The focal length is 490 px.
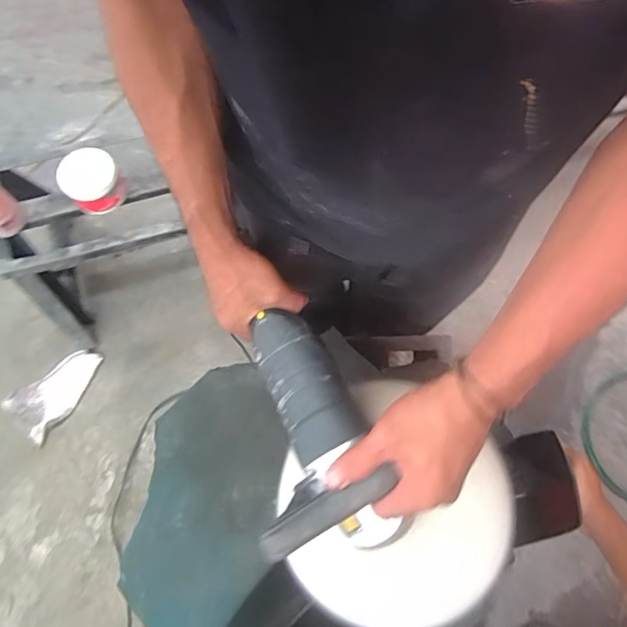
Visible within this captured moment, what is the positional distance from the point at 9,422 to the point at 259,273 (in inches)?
38.70

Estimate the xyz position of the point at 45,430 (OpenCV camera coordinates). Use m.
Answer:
(-0.630, 0.274, 1.172)

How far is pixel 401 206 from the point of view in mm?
384

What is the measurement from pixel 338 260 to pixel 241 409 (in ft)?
0.839

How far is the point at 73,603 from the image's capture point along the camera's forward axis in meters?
1.035

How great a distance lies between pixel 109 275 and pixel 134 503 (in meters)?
0.575

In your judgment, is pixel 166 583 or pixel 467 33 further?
pixel 166 583

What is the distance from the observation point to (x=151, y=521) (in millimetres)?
670

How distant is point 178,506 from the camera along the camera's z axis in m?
0.673

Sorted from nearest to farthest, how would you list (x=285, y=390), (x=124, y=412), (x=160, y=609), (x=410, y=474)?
(x=410, y=474) → (x=285, y=390) → (x=160, y=609) → (x=124, y=412)

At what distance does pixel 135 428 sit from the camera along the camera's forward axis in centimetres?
119.8

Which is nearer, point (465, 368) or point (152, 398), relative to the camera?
point (465, 368)

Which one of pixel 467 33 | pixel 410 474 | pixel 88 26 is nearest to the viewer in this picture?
pixel 467 33

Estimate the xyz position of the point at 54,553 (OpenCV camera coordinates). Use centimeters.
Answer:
(-55.7, 51.7, 107.0)

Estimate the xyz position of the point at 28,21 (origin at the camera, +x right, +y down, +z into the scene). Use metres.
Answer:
(-0.881, -0.903, 1.560)

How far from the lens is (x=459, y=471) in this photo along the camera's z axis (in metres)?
0.373

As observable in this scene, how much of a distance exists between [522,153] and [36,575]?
1.222 meters

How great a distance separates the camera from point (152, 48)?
0.382 m

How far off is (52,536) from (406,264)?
40.07 inches

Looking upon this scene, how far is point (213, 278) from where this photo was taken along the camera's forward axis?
50.9 centimetres

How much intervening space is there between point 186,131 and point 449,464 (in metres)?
0.344

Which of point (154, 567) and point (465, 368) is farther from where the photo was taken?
point (154, 567)

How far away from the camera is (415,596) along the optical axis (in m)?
0.486
